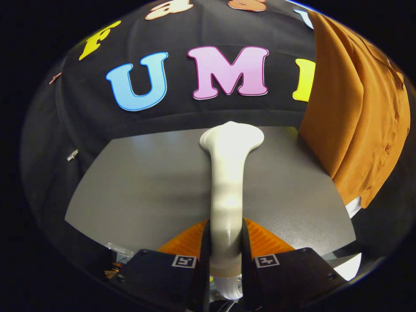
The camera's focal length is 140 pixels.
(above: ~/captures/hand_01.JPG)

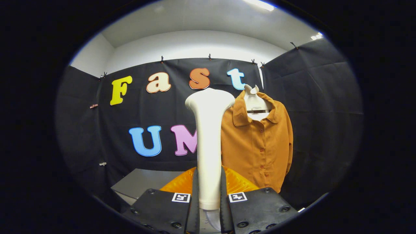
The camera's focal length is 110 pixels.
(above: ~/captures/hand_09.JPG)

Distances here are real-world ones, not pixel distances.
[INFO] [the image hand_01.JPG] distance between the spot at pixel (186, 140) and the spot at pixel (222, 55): 0.490 meters
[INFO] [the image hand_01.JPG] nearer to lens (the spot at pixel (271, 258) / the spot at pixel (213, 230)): the spot at pixel (271, 258)
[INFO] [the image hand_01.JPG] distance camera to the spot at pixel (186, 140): 0.321 meters
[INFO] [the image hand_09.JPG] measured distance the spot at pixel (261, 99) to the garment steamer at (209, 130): 0.421 meters
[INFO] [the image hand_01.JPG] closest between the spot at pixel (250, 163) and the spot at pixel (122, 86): the spot at pixel (250, 163)
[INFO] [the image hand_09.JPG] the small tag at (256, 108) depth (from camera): 0.438 meters
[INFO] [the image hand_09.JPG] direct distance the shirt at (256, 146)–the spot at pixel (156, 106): 0.848 meters
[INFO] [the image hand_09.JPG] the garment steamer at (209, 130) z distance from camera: 0.137 meters
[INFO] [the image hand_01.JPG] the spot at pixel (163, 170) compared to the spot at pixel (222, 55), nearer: the spot at pixel (163, 170)
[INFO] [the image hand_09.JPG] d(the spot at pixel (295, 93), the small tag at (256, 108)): 0.673 meters
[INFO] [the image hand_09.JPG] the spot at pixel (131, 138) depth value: 0.774 meters
